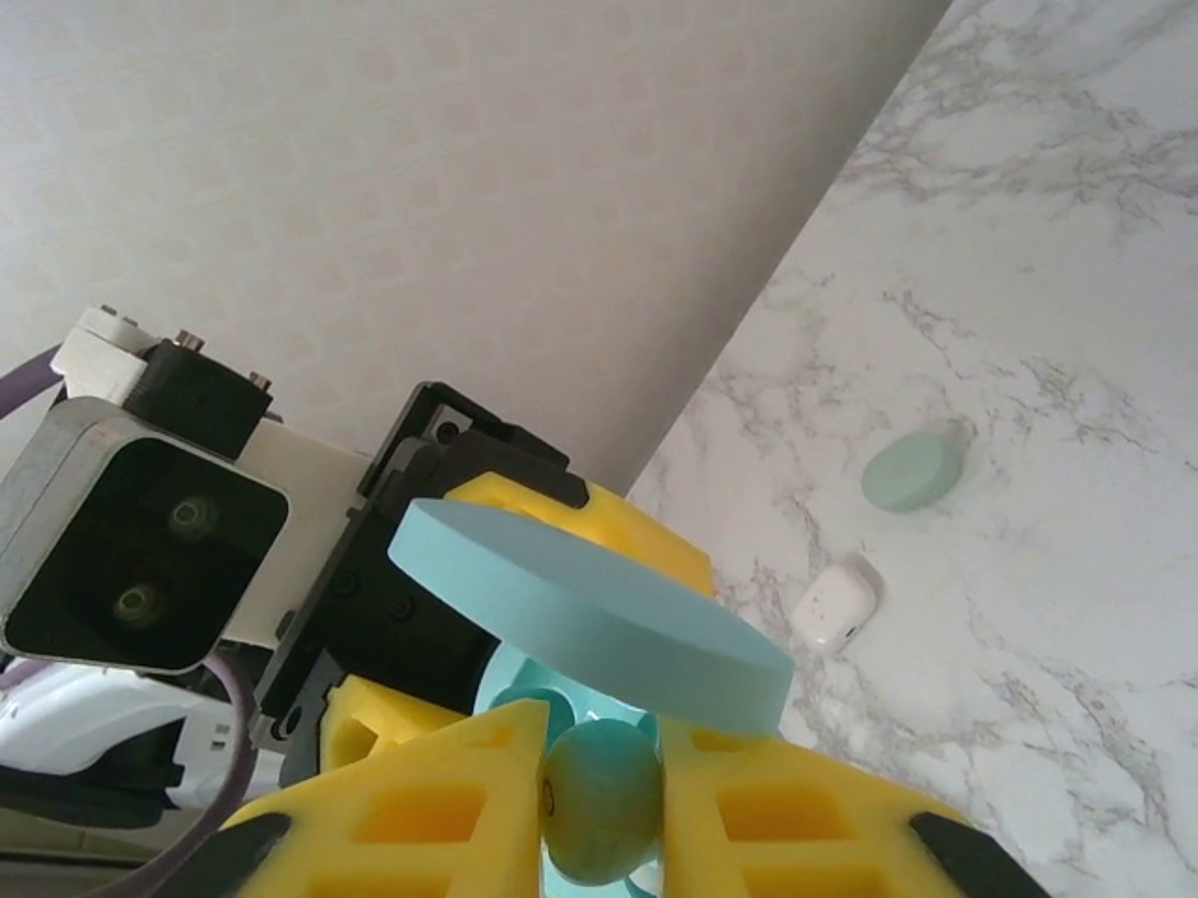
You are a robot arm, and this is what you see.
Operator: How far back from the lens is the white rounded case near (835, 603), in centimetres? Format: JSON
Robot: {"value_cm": 48.3}
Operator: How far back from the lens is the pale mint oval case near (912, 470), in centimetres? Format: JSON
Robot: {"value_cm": 46.9}
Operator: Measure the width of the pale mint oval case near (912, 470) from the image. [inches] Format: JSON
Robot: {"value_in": 1.7}
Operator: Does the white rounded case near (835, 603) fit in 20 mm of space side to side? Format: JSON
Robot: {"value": false}
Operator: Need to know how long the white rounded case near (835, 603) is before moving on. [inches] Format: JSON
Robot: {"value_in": 2.2}
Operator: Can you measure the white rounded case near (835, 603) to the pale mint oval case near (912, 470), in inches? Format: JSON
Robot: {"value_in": 3.9}
